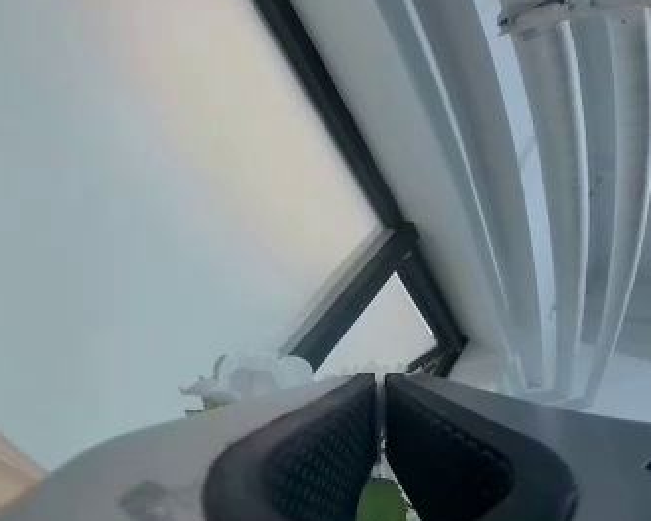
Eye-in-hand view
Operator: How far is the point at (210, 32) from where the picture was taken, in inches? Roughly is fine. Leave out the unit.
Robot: 25
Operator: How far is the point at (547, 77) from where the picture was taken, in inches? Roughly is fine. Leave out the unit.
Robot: 21
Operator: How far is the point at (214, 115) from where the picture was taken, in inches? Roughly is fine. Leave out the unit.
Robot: 28
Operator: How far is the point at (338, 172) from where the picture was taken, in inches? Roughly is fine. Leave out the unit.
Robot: 38
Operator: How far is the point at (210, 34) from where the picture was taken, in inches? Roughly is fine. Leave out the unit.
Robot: 25
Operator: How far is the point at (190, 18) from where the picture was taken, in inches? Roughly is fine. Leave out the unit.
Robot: 23
